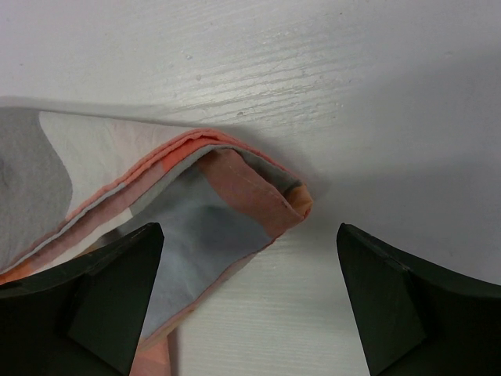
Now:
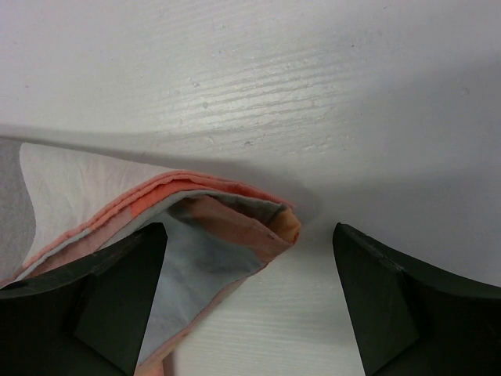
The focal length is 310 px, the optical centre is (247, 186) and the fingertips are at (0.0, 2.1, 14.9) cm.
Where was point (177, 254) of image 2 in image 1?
[185, 231]
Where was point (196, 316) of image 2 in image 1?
[202, 292]
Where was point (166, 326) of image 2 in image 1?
[173, 301]
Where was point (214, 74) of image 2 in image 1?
[207, 46]
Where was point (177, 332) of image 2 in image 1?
[183, 307]
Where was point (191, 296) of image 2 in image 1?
[198, 272]
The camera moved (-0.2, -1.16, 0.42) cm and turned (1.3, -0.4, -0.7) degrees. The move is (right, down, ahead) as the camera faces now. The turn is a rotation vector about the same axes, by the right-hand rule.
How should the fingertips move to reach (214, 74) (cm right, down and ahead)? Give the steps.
Match in image 1: (207, 46)
Lens distortion: small
With the camera's turn undone = (207, 46) rotated by (-1.3, 0.4, 0.7) degrees = (211, 54)
Parallax in y = 54 − 74 = -20 px
Pixels from centre = 54 − 186 = -132 px
Depth = (focal length × move down − pixels from centre × move ahead) ÷ parallax = (310 × (-1.16) − (-132) × 0.42) ÷ (-20) = (-359.6 − (-55.44)) ÷ (-20) = -304.16 ÷ (-20) = 15.2 cm
Right of the camera = (x − centre x) × depth ÷ focal length = (214 − 247) × 15.2 ÷ 310 = -1.6 cm
Down from the camera = (y − centre y) × depth ÷ focal length = (74 − 186) × 15.2 ÷ 310 = -5.5 cm
From the fingertips = (right, down, depth) − fingertips = (-1.6, -5.5, 15.2) − (0.0, 2.1, 14.9) = (-1.6, -7.6, 0.3) cm
If I closed now, would that point be between the fingertips? no
